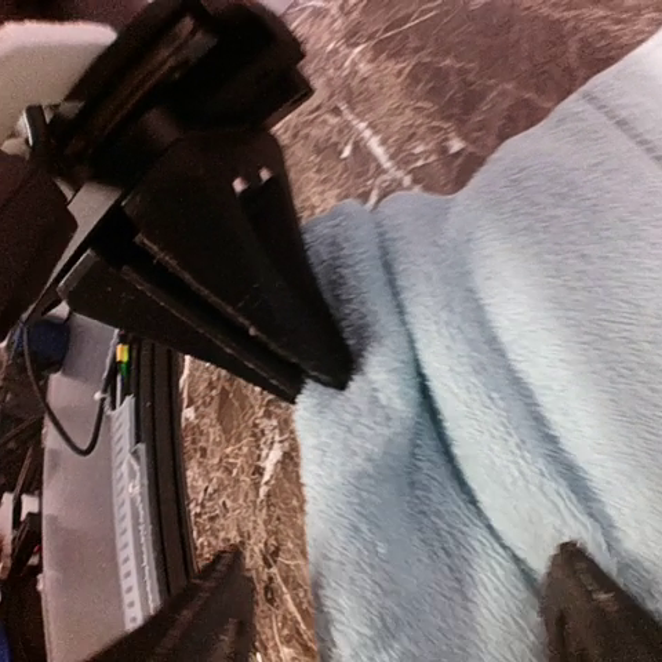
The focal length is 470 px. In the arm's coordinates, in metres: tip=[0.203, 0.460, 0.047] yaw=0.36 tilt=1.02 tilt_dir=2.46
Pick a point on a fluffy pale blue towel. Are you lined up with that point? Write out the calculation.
Fluffy pale blue towel: pixel (602, 337)
Spot straight below the gripper: (430, 567)
Offset right in the picture ≈ 0.043 m
Offset up in the picture ≈ 0.051 m
Picture right, in the arm's axes = (cos(yaw), sin(yaw)) = (cos(0.36), sin(0.36)) = (0.936, 0.352)
Picture up, in the arm's axes = (-sin(yaw), cos(yaw)) = (-0.352, 0.936)
Move = offset right × picture right + offset up × picture up = 0.043 × (0.936, 0.352) + 0.051 × (-0.352, 0.936) = (0.022, 0.063) m
New position = tip + move = (0.203, 0.460) + (0.022, 0.063) = (0.225, 0.523) m
Length of the move = √(0.022² + 0.063²) = 0.067 m
Lined up (within 0.02 m)? 0.067 ≥ 0.02, so no
